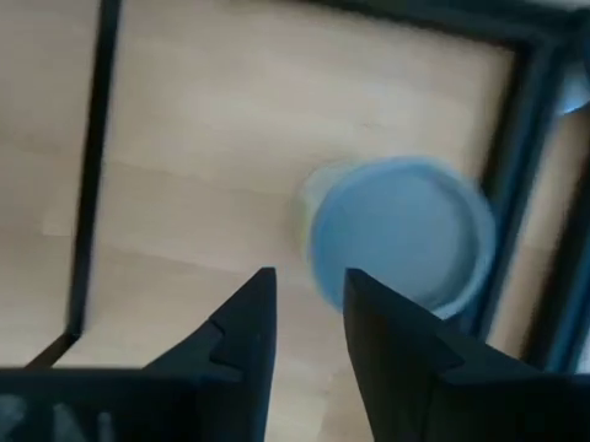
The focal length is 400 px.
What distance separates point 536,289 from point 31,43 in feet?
1.038

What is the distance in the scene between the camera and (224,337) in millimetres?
64

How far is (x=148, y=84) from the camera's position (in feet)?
0.688

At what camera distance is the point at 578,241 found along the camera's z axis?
23.0 cm

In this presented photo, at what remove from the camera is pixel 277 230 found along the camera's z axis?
229 millimetres

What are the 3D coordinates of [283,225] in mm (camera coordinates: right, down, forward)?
(-7, 2, 228)

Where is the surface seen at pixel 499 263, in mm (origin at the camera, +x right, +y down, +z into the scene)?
(114, 24, 229)

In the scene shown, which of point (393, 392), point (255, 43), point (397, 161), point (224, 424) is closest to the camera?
point (224, 424)

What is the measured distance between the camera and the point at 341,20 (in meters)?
0.213

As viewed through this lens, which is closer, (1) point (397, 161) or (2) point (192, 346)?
(2) point (192, 346)

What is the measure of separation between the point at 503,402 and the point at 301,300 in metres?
0.194

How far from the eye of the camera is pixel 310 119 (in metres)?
0.220

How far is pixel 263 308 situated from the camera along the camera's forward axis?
0.255 ft

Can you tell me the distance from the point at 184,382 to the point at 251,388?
0.105 feet

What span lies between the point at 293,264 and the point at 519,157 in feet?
0.447

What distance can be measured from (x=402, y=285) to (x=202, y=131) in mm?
134

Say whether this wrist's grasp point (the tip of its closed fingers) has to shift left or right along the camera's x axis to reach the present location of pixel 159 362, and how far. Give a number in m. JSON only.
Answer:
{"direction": "left", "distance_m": 0.023}

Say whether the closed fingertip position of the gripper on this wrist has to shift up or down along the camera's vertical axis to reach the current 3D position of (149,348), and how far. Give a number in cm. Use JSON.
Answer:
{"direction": "down", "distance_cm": 5.9}

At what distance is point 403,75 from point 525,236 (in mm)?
115

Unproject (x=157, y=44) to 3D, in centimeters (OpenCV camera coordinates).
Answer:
(-7.4, -9.5, 20.7)

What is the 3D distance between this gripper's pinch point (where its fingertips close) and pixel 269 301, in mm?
28

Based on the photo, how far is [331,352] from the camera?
24.3cm

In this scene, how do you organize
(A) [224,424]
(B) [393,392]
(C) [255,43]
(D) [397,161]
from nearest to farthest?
(A) [224,424] < (B) [393,392] < (D) [397,161] < (C) [255,43]

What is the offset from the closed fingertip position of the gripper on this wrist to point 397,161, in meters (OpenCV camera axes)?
(0.034, -0.039, 0.034)

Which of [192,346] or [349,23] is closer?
[192,346]

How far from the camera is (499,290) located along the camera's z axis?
9.07 inches

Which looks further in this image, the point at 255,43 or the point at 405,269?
the point at 255,43
